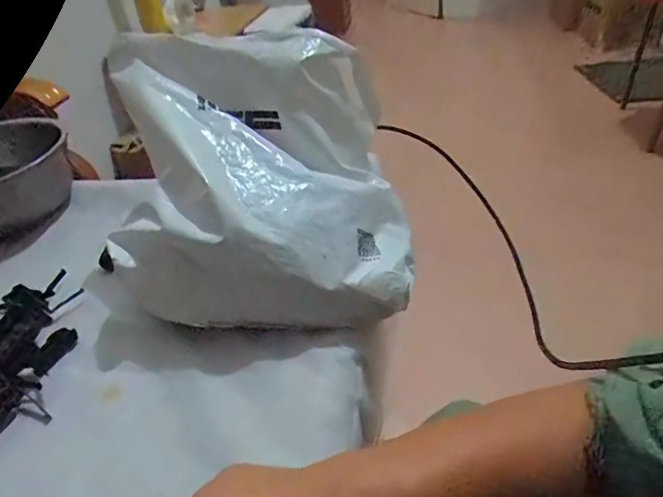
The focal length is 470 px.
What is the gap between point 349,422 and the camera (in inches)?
14.94

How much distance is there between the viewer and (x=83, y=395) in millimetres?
396

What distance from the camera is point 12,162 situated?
2.085ft

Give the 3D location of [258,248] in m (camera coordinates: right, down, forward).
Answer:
(-0.061, 0.000, 0.393)

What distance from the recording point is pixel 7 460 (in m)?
0.359

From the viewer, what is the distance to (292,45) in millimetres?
472

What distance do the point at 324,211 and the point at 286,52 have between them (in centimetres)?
17.6

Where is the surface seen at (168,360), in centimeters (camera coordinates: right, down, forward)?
(-14.6, 10.0, 41.7)

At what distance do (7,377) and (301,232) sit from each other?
289 millimetres

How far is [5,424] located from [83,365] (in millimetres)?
71

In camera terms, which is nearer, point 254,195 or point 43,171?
point 254,195

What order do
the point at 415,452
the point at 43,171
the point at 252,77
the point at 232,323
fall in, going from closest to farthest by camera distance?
the point at 415,452
the point at 232,323
the point at 252,77
the point at 43,171

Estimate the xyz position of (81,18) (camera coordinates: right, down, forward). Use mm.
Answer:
(-952, -875, 1768)

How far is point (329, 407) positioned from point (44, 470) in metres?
0.221

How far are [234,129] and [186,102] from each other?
5.4 cm

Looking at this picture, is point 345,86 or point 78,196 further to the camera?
point 78,196

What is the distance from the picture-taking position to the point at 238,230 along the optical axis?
38.9 centimetres

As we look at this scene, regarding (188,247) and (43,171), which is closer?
(188,247)

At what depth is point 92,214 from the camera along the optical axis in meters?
0.614

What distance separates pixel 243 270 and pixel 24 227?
429mm

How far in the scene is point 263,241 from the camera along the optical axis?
1.292ft

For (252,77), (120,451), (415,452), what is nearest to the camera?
(415,452)

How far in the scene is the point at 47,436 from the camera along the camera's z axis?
1.218 feet
